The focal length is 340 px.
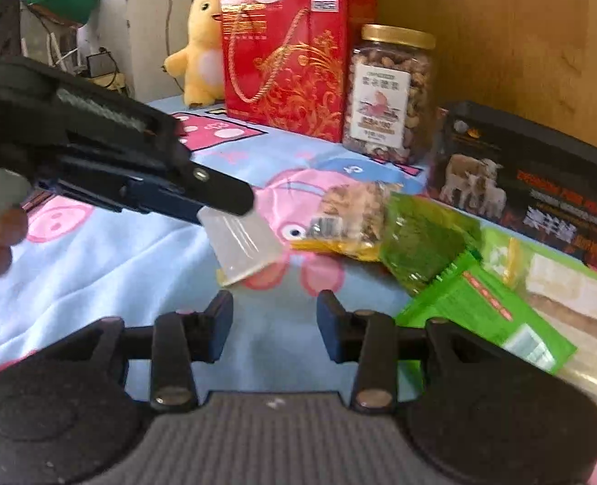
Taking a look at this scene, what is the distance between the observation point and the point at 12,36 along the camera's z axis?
1.459 feet

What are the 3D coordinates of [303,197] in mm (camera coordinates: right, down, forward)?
(4, -38, 282)

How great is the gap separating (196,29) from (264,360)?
51.5 centimetres

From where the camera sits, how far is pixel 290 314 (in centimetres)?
17.9

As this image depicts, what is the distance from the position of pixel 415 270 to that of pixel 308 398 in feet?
0.453

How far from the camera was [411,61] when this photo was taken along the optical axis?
1.020 ft

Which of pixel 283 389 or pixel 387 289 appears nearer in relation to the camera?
pixel 283 389

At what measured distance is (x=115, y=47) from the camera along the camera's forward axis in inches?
24.33

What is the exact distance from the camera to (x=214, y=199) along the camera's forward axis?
5.67 inches

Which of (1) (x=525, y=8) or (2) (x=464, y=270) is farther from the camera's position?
(1) (x=525, y=8)

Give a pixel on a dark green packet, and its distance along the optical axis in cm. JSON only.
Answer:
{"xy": [424, 239], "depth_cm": 19.6}

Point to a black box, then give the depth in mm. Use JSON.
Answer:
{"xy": [529, 179], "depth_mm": 230}

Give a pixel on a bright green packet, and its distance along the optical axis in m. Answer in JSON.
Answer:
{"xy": [487, 312], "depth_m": 0.130}

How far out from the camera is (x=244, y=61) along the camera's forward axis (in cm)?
42.4

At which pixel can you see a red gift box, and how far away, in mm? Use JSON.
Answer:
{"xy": [287, 61], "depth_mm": 389}

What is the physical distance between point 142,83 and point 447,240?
29.13 inches

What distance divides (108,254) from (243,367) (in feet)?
0.429

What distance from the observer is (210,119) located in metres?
0.479

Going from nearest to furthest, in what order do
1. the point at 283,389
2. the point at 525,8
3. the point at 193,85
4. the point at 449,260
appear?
the point at 283,389 < the point at 449,260 < the point at 525,8 < the point at 193,85

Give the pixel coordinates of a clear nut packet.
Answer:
(351, 216)

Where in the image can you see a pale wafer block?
[574, 316]

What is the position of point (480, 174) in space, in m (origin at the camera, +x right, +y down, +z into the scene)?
(0.156, -0.055, 0.256)

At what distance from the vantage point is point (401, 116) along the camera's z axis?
1.098 feet
